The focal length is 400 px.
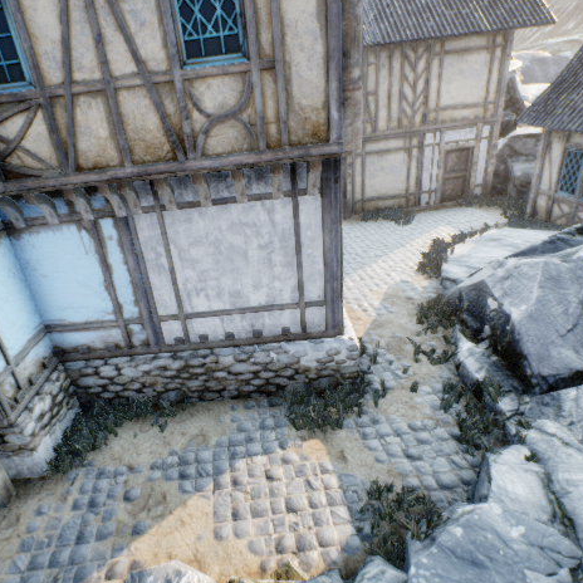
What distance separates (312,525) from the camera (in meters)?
4.88

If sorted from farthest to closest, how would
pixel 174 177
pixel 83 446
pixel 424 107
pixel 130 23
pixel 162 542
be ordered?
pixel 424 107, pixel 83 446, pixel 174 177, pixel 162 542, pixel 130 23

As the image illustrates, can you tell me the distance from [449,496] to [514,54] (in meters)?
43.1

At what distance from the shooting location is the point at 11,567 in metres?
4.47

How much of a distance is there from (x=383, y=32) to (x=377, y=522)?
14.5m

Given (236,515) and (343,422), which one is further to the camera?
(343,422)

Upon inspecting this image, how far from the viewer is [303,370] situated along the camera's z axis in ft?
22.6

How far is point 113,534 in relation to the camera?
15.8ft

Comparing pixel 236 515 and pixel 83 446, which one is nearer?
pixel 236 515

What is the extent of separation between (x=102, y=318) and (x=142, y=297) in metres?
0.84

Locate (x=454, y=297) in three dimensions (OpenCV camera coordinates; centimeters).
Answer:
(361, 15, 946)

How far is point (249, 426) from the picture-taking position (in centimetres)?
643

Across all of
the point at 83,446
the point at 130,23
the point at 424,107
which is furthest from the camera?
the point at 424,107

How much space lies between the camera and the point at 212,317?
6557 mm

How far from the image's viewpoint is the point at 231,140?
489cm

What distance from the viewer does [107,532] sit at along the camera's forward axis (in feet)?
15.9

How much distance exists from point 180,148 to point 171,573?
4.71 m

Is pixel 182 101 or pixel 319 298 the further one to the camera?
pixel 319 298

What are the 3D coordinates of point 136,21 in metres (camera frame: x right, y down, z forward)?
(-1.69, -2.90, 4.30)

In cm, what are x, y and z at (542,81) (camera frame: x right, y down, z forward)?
(2027, -1715, 3565)

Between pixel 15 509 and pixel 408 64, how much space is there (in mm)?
16383

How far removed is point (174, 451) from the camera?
19.7 ft

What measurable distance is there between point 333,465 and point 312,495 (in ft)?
1.90
